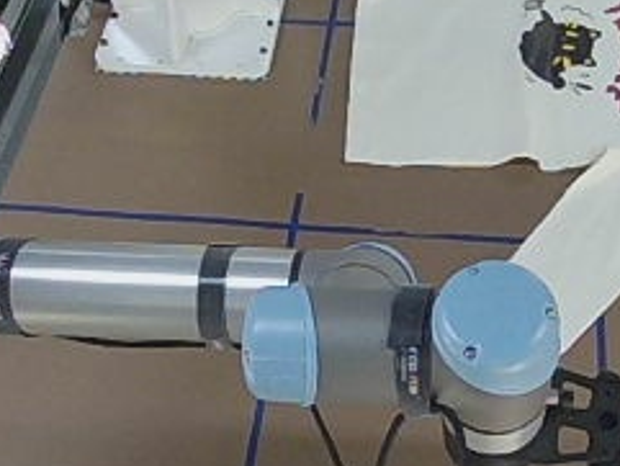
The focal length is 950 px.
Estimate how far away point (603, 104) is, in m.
1.380
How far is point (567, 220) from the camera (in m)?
1.258
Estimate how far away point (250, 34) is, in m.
1.442
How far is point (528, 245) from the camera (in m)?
1.231
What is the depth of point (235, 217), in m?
1.259
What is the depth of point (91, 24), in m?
1.457
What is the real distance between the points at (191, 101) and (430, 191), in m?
0.386
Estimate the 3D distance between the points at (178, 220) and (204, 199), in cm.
4.5
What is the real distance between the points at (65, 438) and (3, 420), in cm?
7.7
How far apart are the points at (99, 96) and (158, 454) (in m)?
0.585
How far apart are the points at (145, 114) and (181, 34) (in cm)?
13.0
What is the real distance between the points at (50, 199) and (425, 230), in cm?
50.4
